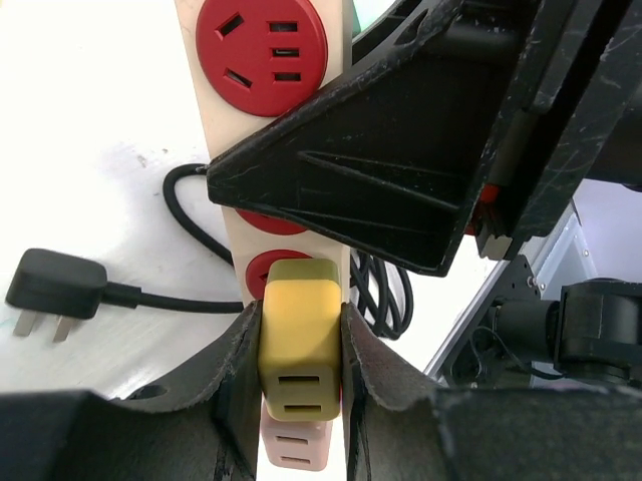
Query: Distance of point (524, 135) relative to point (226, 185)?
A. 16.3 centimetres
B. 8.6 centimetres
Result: B.
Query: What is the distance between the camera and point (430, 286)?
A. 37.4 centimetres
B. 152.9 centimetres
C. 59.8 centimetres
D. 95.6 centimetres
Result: A.
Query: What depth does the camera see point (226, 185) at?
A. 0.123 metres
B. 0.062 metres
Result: A.
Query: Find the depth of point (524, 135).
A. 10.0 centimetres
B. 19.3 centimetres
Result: A.
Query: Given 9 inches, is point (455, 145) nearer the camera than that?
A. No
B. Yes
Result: B.
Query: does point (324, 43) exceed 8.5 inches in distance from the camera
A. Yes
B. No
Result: B.
